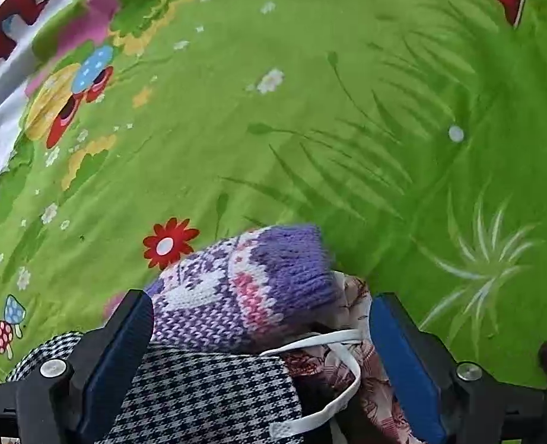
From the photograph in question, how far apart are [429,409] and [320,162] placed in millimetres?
165

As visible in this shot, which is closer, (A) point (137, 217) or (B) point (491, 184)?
(B) point (491, 184)

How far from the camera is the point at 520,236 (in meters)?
0.173

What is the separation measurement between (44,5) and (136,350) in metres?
0.446

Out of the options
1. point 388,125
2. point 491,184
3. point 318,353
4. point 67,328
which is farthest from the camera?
point 67,328

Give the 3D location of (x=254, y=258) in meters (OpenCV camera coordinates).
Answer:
(-0.009, 0.017, 0.168)

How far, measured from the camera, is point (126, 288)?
0.759 ft

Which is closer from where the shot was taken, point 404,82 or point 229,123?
point 404,82

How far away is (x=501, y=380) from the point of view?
15.9 cm

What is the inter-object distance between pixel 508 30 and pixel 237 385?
27.7cm

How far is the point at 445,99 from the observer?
20.2 centimetres

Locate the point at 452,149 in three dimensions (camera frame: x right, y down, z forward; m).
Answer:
(0.106, -0.041, 0.195)

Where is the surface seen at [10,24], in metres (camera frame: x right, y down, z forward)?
(-0.326, -0.241, 0.317)

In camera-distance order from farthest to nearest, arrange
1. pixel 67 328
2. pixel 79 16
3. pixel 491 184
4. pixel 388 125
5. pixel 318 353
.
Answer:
pixel 79 16, pixel 67 328, pixel 388 125, pixel 491 184, pixel 318 353

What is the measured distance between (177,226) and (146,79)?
133mm

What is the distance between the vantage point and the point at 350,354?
144mm

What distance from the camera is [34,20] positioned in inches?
12.86

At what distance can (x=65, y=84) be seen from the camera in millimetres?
307

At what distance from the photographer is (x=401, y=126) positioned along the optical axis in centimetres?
20.6

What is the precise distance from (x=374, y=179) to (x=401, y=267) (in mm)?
52

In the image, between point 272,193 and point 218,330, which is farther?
point 272,193

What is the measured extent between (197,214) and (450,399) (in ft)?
0.620

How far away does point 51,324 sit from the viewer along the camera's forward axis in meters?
0.243
